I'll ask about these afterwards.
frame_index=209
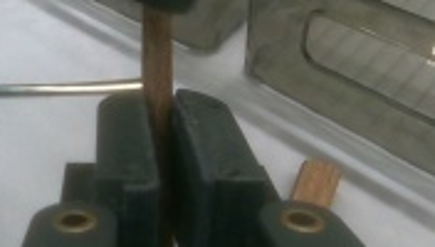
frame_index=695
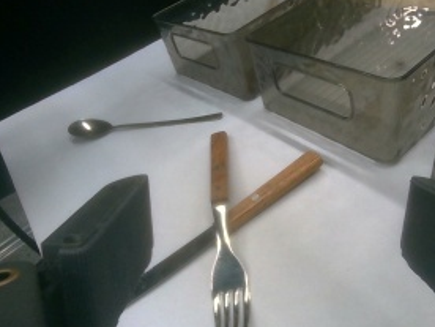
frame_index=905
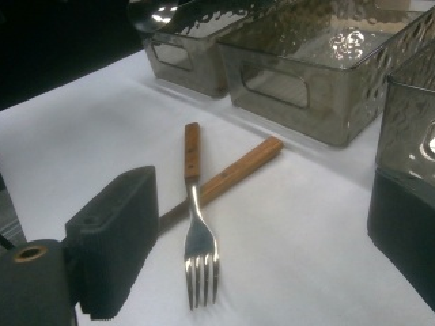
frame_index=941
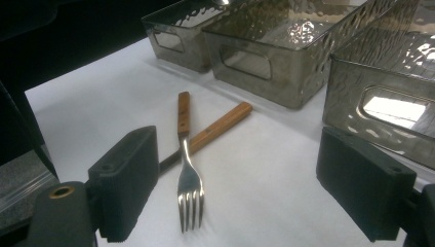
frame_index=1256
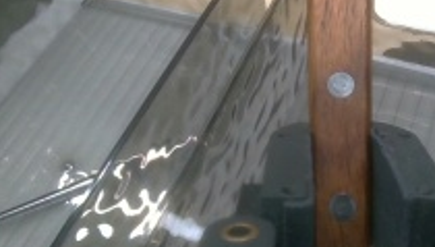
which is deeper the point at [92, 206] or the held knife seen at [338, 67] the point at [92, 206]
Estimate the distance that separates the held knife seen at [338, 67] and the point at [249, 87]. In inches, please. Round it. Looks like 5 in.
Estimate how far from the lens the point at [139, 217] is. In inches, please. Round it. I'd say 8 in.
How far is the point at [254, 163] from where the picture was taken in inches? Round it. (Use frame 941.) It's roughly 9 in from the lens.
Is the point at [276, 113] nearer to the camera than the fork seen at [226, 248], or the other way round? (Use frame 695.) Closer: the fork seen at [226, 248]
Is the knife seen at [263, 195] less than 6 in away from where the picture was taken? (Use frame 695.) No.
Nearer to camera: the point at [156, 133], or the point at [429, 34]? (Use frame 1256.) The point at [156, 133] is nearer the lens.
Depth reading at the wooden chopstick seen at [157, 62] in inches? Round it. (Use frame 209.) 4 in from the camera.
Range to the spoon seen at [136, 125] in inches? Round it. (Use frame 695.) The depth is 16 in.
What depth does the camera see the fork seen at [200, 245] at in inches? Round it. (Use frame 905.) Somewhere near 8 in.
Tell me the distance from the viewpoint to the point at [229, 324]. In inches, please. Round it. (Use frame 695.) The depth is 8 in.
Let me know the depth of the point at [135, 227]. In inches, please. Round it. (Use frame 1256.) Somewhere near 8 in.
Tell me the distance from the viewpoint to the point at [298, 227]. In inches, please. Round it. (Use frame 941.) I'd estimate 7 in.
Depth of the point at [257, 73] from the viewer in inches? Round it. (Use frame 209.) 11 in or so.
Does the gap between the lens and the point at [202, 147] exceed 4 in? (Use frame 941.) Yes.
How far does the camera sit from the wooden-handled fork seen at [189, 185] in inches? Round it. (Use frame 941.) The depth is 8 in.
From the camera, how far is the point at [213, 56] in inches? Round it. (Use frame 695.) The point at [213, 56] sits about 14 in away.
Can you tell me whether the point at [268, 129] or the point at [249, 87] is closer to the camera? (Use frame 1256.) The point at [249, 87] sits closer.
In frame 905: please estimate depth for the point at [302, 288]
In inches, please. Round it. The depth is 7 in.
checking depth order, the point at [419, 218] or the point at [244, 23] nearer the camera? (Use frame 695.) The point at [419, 218] is closest.
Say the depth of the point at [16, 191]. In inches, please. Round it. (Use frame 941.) Looks like 45 in.
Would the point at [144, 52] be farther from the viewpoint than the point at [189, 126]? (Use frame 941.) Yes.
